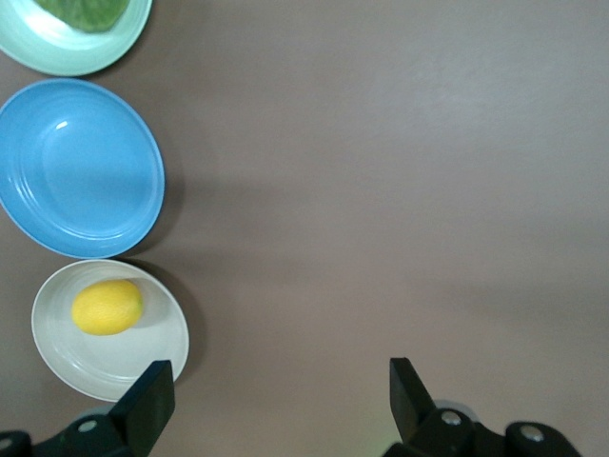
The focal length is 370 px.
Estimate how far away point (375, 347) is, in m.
0.465
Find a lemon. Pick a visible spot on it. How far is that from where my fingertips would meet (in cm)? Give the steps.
Where the fingertips would meet: at (282, 364), depth ≈ 16.4 cm
Lemon: at (108, 306), depth ≈ 40.7 cm
Forward = object depth − fingertip depth = 40.7 − 16.4 = 24.3 cm
Right of the fingertips ≈ -20.9 cm
Down from the fingertips ≈ 2.5 cm
Distance = √(forward² + right² + down²) = √(24.3² + (-20.9)² + 2.5²) = 32.1 cm
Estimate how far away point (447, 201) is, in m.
0.416
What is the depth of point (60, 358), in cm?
47.9
